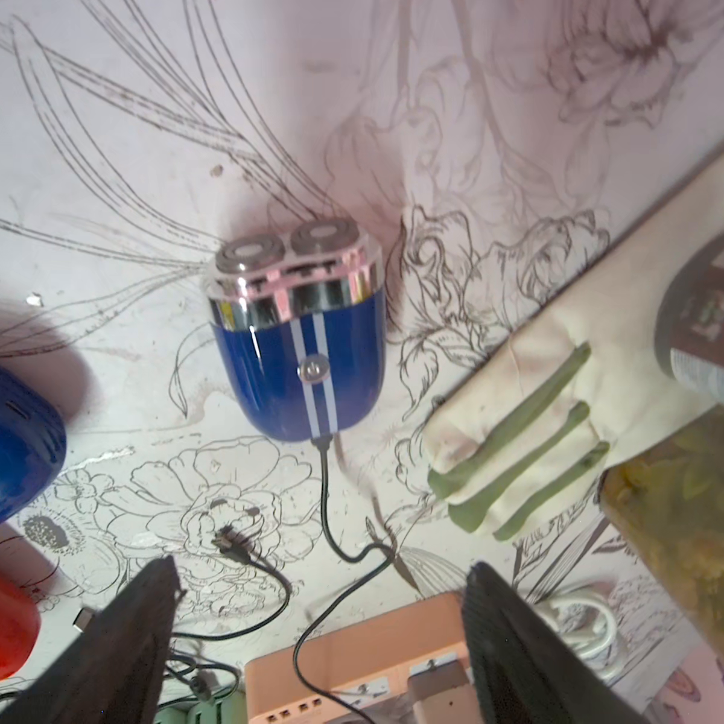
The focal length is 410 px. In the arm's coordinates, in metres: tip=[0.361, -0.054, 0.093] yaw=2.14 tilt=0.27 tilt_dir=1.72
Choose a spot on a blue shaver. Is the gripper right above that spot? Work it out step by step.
Blue shaver: at (298, 290)
Going straight down, the gripper lands at: (284, 422)
Offset right in the image ≈ 0.007 m
Offset up in the image ≈ 0.046 m
Image right, in the arm's axes = (cos(yaw), sin(yaw)) = (cos(2.14), sin(2.14)) = (-0.539, 0.842)
Image up, in the arm's axes = (-sin(yaw), cos(yaw)) = (-0.842, -0.539)
Move = offset right × image right + offset up × image up = 0.007 × (-0.539, 0.842) + 0.046 × (-0.842, -0.539) = (-0.043, -0.019) m
New position = tip + move = (0.361, -0.054) + (-0.043, -0.019) = (0.318, -0.073) m
Length of the move = √((-0.043)² + (-0.019)²) = 0.047 m
Lined up (within 0.02 m)? 0.047 ≥ 0.02, so no
